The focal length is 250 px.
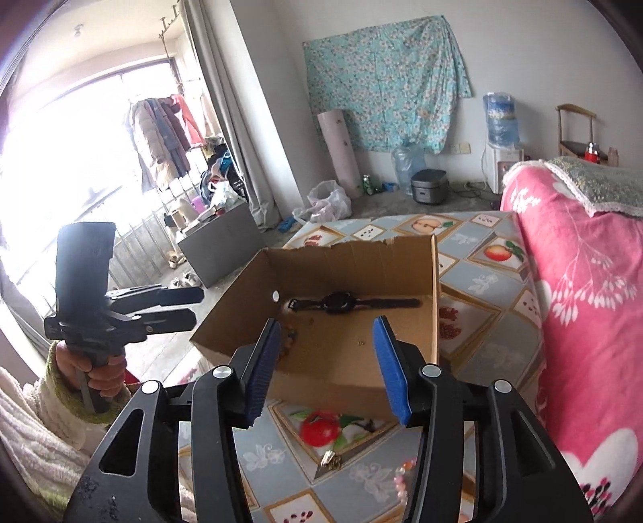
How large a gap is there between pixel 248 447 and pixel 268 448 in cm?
2.9

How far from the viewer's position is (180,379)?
37.1cm

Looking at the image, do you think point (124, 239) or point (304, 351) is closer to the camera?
point (304, 351)

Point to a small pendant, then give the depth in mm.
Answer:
(328, 459), 218 mm

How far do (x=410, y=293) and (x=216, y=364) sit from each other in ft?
1.031

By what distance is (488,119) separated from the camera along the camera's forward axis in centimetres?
125.1

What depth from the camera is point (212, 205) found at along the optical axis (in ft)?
5.113

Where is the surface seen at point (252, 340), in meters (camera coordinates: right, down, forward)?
(-0.131, 0.131, 0.397)

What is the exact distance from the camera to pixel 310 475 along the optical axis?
0.204 m

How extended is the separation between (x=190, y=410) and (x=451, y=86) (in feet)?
6.815

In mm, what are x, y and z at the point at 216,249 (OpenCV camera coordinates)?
(-757, -105, 1552)

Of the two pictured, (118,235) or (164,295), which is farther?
(118,235)

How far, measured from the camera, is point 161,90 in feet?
5.377

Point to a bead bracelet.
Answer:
[290, 336]

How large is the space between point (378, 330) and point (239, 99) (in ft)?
6.647

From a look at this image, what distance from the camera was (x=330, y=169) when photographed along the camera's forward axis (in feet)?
7.133

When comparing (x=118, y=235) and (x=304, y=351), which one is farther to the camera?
(x=118, y=235)

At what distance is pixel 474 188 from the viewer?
1.639m

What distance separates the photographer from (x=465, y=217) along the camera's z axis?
1.732ft
